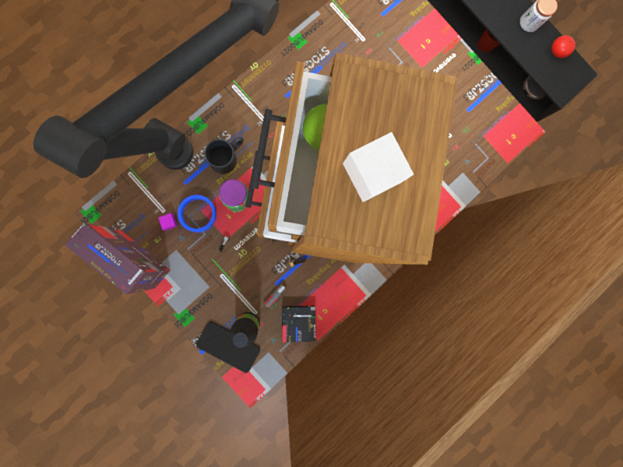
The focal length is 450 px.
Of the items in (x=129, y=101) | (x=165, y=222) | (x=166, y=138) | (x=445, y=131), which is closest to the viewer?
(x=445, y=131)

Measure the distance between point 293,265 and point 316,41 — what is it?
0.593m

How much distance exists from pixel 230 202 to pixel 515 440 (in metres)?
1.739

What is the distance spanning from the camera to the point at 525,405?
1979 millimetres

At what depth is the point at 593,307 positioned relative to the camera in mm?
2031

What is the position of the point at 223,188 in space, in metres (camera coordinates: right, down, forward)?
(-0.202, -0.103, 1.027)

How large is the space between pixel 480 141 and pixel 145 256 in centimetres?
90.6

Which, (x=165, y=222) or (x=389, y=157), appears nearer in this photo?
(x=389, y=157)

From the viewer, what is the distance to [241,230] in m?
1.130

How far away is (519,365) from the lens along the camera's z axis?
73.4 cm

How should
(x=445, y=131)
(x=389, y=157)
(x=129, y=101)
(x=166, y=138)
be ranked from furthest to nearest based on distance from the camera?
(x=166, y=138) → (x=129, y=101) → (x=445, y=131) → (x=389, y=157)

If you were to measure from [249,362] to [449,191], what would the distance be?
677mm

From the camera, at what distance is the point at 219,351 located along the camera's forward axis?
1.099 m

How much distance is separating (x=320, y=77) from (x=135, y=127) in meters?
1.521

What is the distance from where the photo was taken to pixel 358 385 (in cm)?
117.6

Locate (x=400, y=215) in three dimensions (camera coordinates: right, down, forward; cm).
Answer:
(11.9, -2.3, 59.5)

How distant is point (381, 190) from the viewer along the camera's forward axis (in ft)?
1.760

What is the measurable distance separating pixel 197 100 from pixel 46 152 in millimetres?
1382

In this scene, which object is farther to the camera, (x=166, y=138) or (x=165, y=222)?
(x=165, y=222)

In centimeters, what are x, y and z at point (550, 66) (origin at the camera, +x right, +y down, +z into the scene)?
(71.8, -50.1, 133.7)

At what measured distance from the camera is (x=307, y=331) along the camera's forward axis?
3.599 ft

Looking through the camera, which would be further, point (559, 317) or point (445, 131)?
point (559, 317)

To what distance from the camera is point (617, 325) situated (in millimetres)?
2034
